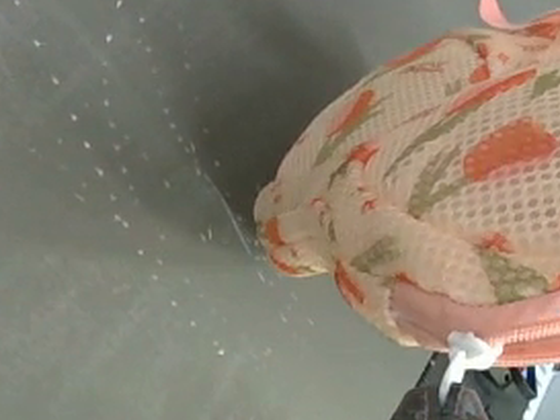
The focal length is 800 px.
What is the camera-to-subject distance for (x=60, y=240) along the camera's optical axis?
0.346 m

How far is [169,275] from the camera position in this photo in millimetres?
378

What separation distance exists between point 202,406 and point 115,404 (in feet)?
0.150

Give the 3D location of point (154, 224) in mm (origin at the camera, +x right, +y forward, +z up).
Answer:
(-54, 374, -7)

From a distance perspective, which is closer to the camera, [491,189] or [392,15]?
[491,189]

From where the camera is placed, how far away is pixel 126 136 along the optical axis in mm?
366

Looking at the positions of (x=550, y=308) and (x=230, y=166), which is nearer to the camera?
(x=550, y=308)

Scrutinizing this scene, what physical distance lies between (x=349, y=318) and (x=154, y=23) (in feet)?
0.610

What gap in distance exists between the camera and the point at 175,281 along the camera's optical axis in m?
0.380

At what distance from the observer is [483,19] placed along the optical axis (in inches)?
20.94

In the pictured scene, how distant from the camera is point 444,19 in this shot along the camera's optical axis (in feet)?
1.674

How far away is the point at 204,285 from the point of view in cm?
39.0

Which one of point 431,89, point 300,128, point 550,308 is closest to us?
point 550,308

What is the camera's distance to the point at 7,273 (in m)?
0.331

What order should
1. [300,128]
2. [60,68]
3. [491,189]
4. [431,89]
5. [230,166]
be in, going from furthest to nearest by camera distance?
[300,128]
[230,166]
[60,68]
[431,89]
[491,189]

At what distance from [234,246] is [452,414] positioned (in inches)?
11.24

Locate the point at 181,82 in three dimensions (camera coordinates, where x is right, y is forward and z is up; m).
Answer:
(-0.043, 0.385, 0.056)

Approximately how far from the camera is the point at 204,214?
391 mm

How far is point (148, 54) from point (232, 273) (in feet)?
0.350

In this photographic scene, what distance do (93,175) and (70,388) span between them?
8.9 centimetres

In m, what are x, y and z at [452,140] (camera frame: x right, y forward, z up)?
(0.049, 0.229, 0.020)

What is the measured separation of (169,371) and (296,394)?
0.265 feet

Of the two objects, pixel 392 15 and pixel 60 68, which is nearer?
pixel 60 68
